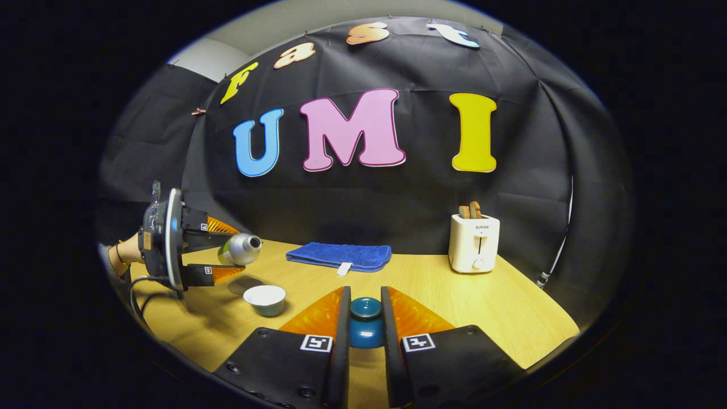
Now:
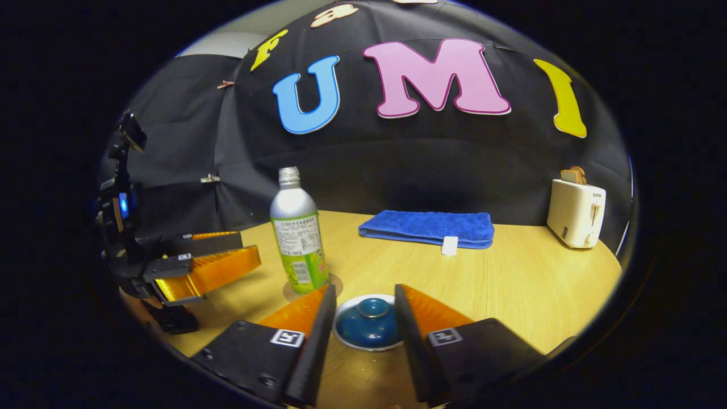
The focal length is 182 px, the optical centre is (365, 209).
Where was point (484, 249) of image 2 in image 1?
[372, 272]
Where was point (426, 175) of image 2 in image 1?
[337, 215]
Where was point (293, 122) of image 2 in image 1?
[245, 165]
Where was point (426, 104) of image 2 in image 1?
[337, 160]
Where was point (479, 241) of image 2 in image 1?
[369, 266]
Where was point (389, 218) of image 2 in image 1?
[311, 248]
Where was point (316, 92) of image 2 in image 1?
[263, 141]
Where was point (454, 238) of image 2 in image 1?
[348, 264]
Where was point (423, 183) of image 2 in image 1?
[335, 221]
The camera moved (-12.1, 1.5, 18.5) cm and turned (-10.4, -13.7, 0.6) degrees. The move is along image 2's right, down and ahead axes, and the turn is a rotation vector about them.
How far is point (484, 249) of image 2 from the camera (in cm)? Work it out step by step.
Same point in image 1: (372, 272)
Lens distortion: too large to triangulate
Estimated depth ≈ 34.3 cm
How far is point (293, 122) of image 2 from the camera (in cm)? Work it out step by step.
Same point in image 1: (245, 165)
Lens distortion: too large to triangulate
Estimated depth ≈ 63.0 cm
